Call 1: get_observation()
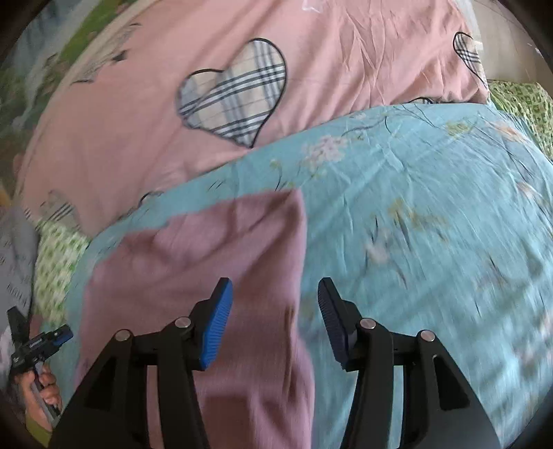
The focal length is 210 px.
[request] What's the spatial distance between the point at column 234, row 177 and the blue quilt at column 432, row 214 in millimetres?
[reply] 273 mm
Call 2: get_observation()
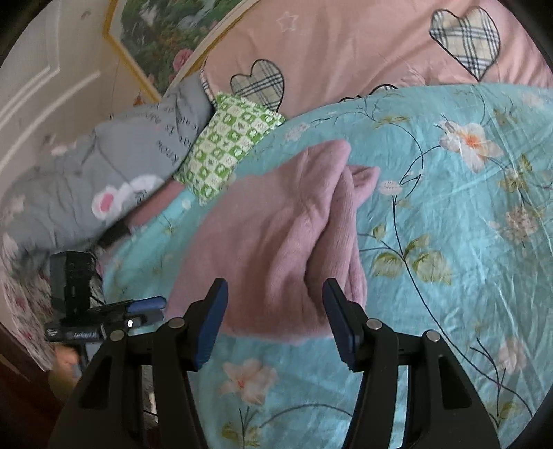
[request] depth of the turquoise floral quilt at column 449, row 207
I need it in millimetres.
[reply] 173 mm
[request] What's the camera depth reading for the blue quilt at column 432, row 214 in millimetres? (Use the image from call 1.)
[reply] 170 mm
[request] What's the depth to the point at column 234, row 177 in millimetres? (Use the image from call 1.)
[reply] 319 mm
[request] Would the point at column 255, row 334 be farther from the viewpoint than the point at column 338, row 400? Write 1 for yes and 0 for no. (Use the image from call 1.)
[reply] 1
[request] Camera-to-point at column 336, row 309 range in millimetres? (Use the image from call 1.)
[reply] 85 mm
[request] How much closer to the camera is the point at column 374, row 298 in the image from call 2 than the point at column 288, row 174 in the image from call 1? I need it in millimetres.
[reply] 111 mm
